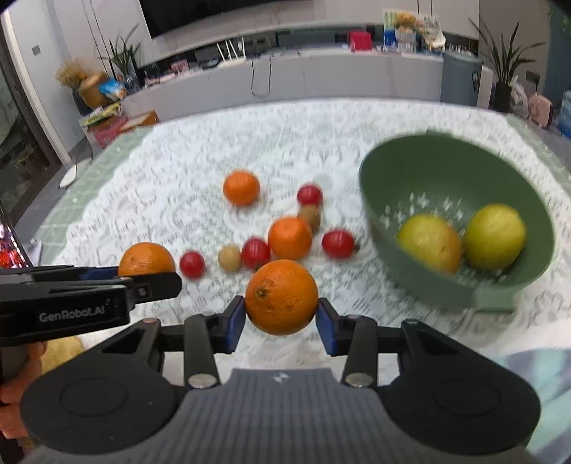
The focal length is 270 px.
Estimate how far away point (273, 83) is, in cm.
154.2
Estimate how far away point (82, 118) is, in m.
1.859
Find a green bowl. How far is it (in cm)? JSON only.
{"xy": [445, 176], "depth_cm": 26.8}
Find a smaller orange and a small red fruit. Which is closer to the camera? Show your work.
Smaller orange: pixel (241, 187), depth ≈ 31.6 cm
Small red fruit: pixel (193, 265), depth ≈ 26.6 cm
Compare the depths: 26.6 < 31.6
Closer to the camera: small red fruit
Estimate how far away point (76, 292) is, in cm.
9.0
